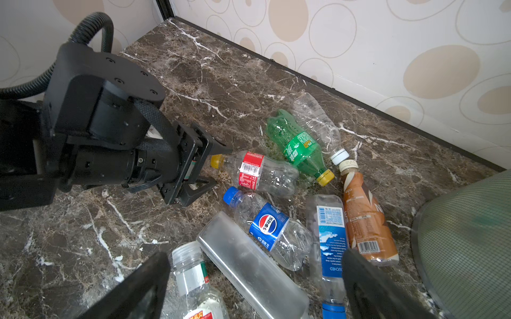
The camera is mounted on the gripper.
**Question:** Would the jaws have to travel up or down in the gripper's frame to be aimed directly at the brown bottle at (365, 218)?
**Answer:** For pointing at the brown bottle at (365, 218), the required vertical shift in gripper coordinates is down.

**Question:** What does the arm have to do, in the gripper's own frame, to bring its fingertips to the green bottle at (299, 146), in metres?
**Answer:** Measured from the fingertips in the gripper's own frame, the green bottle at (299, 146) lies 0.083m to the right, 0.040m down and 0.234m forward.

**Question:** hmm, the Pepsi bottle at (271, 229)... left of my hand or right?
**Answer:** To bring the tool in line with the Pepsi bottle at (271, 229), nudge it right.

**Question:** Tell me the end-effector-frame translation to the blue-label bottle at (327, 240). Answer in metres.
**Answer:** The TCP reaches the blue-label bottle at (327, 240) after a tool-frame translation of 0.109m to the right, 0.130m down and 0.120m forward.

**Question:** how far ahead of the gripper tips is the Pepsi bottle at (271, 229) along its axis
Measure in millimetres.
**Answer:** Along the tool axis, the Pepsi bottle at (271, 229) sits beyond the tool tip by 129mm.

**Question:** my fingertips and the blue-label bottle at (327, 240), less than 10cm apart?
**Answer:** no

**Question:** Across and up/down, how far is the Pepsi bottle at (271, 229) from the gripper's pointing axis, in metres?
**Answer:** Aligning the claw with the Pepsi bottle at (271, 229) in gripper coordinates takes 0.026m to the right and 0.119m down.

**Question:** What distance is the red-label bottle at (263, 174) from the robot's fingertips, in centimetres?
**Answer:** The red-label bottle at (263, 174) lies roughly 20.9cm from the fingertips.

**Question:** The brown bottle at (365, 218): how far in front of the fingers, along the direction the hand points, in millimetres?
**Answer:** The fingertips would draw level with the brown bottle at (365, 218) after a forward move of 142mm.

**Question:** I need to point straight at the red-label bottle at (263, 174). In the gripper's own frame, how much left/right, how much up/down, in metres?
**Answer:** The sideways and vertical offset from the gripper's axis to the red-label bottle at (263, 174) is 0.017m to the right and 0.072m down.

